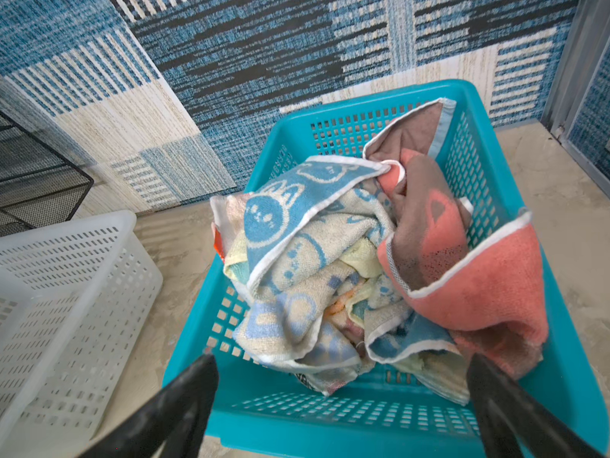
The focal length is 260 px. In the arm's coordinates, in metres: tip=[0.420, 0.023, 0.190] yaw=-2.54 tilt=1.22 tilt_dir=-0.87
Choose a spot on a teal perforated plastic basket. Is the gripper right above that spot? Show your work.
Teal perforated plastic basket: at (376, 432)
Going straight down, the gripper lands at: (380, 415)
Offset right in the image ≈ 0.001 m
Offset up in the image ≈ -0.011 m
Image right, in the arm's axes = (cos(yaw), sin(yaw)) = (cos(-2.54), sin(-2.54)) = (-0.824, -0.566)
Image up, in the arm's axes = (-sin(yaw), cos(yaw)) = (0.566, -0.824)
Move = offset right × image right + offset up × image up = 0.001 × (-0.824, -0.566) + (-0.011) × (0.566, -0.824) = (-0.007, 0.008) m
Target = tip + move = (0.420, 0.023) + (-0.007, 0.008) = (0.413, 0.031) m
Length of the move = √((-0.007)² + 0.008²) = 0.011 m
Lined up (within 0.02 m)? 0.011 < 0.02, so yes
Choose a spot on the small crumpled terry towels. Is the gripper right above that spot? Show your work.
Small crumpled terry towels: at (338, 258)
Going straight down, the gripper lands at: (380, 415)
Offset right in the image ≈ -0.024 m
Offset up in the image ≈ 0.106 m
Image right, in the arm's axes = (cos(yaw), sin(yaw)) = (cos(-2.54), sin(-2.54)) = (-0.824, -0.566)
Image up, in the arm's axes = (-sin(yaw), cos(yaw)) = (0.566, -0.824)
Move = offset right × image right + offset up × image up = -0.024 × (-0.824, -0.566) + 0.106 × (0.566, -0.824) = (0.080, -0.074) m
Target = tip + move = (0.420, 0.023) + (0.080, -0.074) = (0.500, -0.051) m
Length of the move = √(0.080² + (-0.074)²) = 0.109 m
Lined up (within 0.02 m)? 0.109 ≥ 0.02, so no
